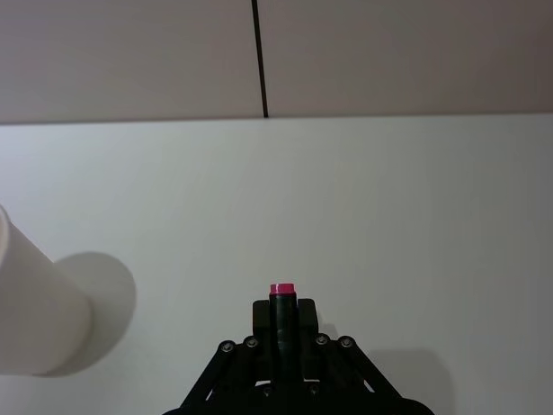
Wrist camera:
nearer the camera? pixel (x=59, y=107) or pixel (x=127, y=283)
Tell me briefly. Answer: Closer: pixel (x=127, y=283)
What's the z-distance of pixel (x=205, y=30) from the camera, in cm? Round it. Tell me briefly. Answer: Roughly 33 centimeters.
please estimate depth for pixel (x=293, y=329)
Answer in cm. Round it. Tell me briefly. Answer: Looks like 15 centimeters.
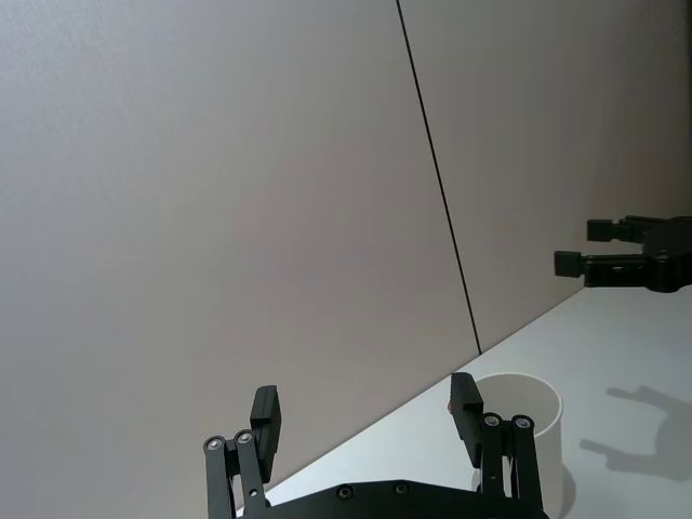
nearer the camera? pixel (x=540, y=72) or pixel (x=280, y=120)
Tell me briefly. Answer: Closer: pixel (x=280, y=120)
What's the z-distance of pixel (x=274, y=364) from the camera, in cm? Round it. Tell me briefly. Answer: Roughly 51 centimeters.
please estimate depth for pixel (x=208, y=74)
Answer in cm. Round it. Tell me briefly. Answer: Looks like 42 centimeters.
